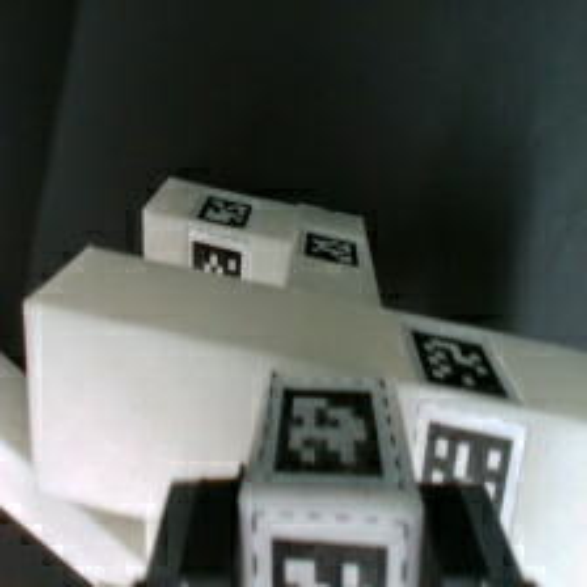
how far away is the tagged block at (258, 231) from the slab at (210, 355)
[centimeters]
7.4
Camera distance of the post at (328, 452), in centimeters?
7.2
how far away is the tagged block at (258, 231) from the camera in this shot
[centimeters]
17.0
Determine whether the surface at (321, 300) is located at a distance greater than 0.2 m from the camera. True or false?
False
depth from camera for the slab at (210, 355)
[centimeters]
9.9
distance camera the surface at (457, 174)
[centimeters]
18.6
